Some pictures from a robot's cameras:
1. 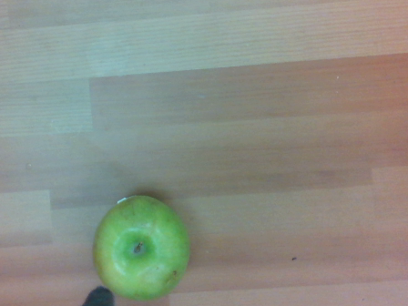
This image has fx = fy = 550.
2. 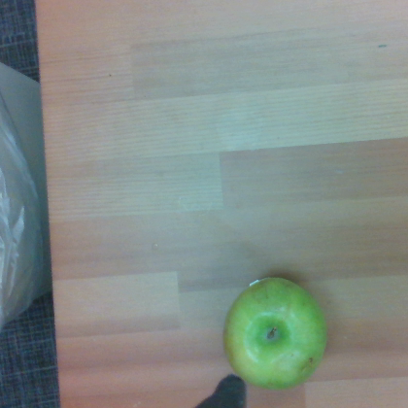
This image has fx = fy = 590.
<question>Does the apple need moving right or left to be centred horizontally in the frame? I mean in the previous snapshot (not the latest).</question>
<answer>right</answer>
